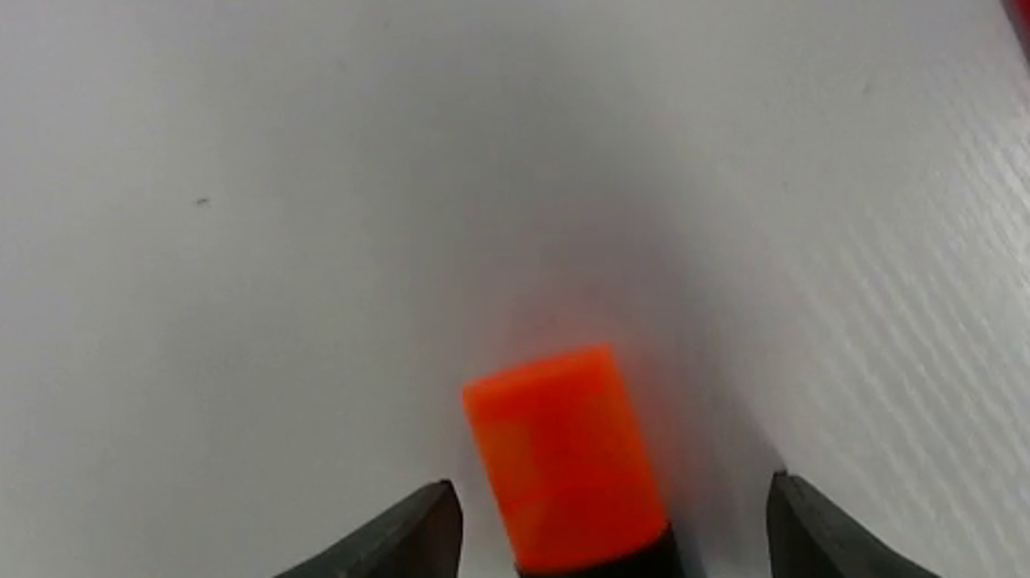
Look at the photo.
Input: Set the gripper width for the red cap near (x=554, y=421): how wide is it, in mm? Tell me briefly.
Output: A grasp on the red cap near (x=554, y=421) requires a jaw opening of about 24 millimetres.
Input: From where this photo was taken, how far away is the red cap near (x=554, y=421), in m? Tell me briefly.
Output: Along the camera's viewing axis, the red cap near (x=554, y=421) is 0.132 metres out.
